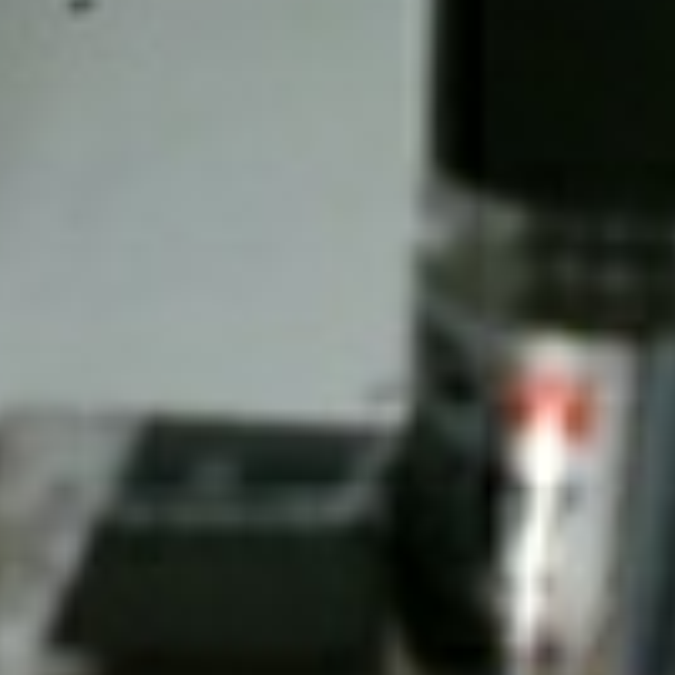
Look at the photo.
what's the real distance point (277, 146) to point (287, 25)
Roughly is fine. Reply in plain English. Point (287, 25) lies at a distance from point (277, 146) of about 2 cm.
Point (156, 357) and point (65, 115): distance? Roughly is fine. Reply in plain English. The Euclidean distance from point (156, 357) to point (65, 115) measures 4 cm.
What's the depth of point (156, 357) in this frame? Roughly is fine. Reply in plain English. The distance between the lens and point (156, 357) is 23 cm.
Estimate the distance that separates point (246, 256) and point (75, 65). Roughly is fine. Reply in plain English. In the real scene, point (246, 256) and point (75, 65) are separated by 4 cm, point to point.
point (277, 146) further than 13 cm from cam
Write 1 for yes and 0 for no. 1
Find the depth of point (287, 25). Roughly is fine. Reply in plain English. The distance from the camera to point (287, 25) comes out to 21 cm.
